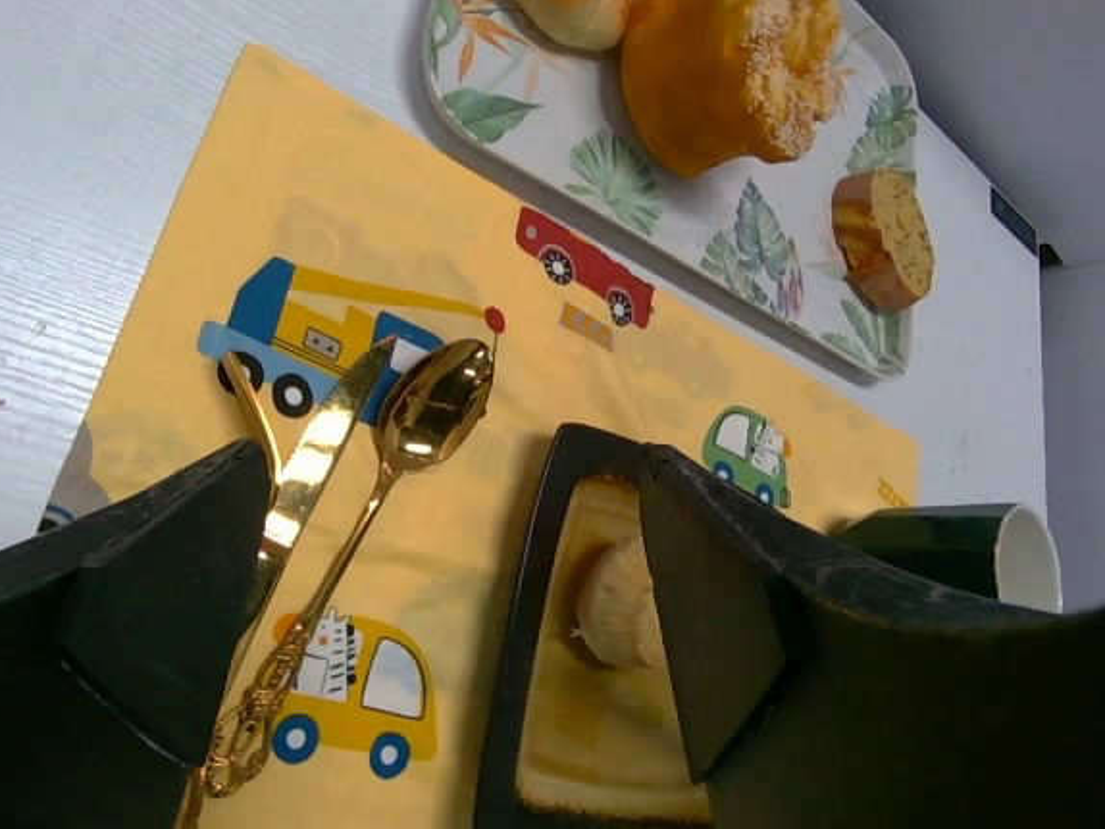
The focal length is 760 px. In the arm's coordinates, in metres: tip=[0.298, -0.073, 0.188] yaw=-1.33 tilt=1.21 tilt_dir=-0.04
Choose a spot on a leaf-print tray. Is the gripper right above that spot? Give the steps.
Leaf-print tray: at (538, 102)
Spot straight below the gripper: (196, 503)
Offset right in the image ≈ 0.156 m
Offset up in the image ≈ 0.222 m
Image right, in the arm's axes = (cos(yaw), sin(yaw)) = (cos(-1.33), sin(-1.33)) = (0.238, -0.971)
Image up, in the arm's axes = (-sin(yaw), cos(yaw)) = (0.971, 0.238)
Move = offset right × image right + offset up × image up = 0.156 × (0.238, -0.971) + 0.222 × (0.971, 0.238) = (0.253, -0.099) m
Target = tip + move = (0.298, -0.073) + (0.253, -0.099) = (0.551, -0.172) m
Length of the move = √(0.253² + (-0.099)²) = 0.272 m
Lined up (within 0.02 m)? 0.272 ≥ 0.02, so no
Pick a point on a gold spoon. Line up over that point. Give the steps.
Gold spoon: at (436, 404)
Spot straight below the gripper: (196, 503)
Offset right in the image ≈ 0.087 m
Offset up in the image ≈ 0.045 m
Image right, in the arm's axes = (cos(yaw), sin(yaw)) = (cos(-1.33), sin(-1.33)) = (0.238, -0.971)
Image up, in the arm's axes = (-sin(yaw), cos(yaw)) = (0.971, 0.238)
Move = offset right × image right + offset up × image up = 0.087 × (0.238, -0.971) + 0.045 × (0.971, 0.238) = (0.064, -0.074) m
Target = tip + move = (0.298, -0.073) + (0.064, -0.074) = (0.362, -0.147) m
Length of the move = √(0.064² + (-0.074)²) = 0.098 m
Lined up already (within 0.02 m)? 0.098 ≥ 0.02, so no
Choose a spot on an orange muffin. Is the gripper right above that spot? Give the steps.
Orange muffin: at (726, 49)
Spot straight below the gripper: (196, 503)
Offset right in the image ≈ 0.204 m
Offset up in the image ≈ 0.226 m
Image right, in the arm's axes = (cos(yaw), sin(yaw)) = (cos(-1.33), sin(-1.33)) = (0.238, -0.971)
Image up, in the arm's axes = (-sin(yaw), cos(yaw)) = (0.971, 0.238)
Move = offset right × image right + offset up × image up = 0.204 × (0.238, -0.971) + 0.226 × (0.971, 0.238) = (0.268, -0.144) m
Target = tip + move = (0.298, -0.073) + (0.268, -0.144) = (0.566, -0.217) m
Length of the move = √(0.268² + (-0.144)²) = 0.304 m
Lined up (within 0.02 m)? 0.304 ≥ 0.02, so no
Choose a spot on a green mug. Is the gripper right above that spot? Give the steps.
Green mug: at (996, 551)
Spot straight below the gripper: (196, 503)
Offset right in the image ≈ 0.394 m
Offset up in the image ≈ -0.014 m
Image right, in the arm's axes = (cos(yaw), sin(yaw)) = (cos(-1.33), sin(-1.33)) = (0.238, -0.971)
Image up, in the arm's axes = (-sin(yaw), cos(yaw)) = (0.971, 0.238)
Move = offset right × image right + offset up × image up = 0.394 × (0.238, -0.971) + (-0.014) × (0.971, 0.238) = (0.080, -0.386) m
Target = tip + move = (0.298, -0.073) + (0.080, -0.386) = (0.378, -0.459) m
Length of the move = √(0.080² + (-0.386)²) = 0.394 m
Lined up (within 0.02 m)? 0.394 ≥ 0.02, so no
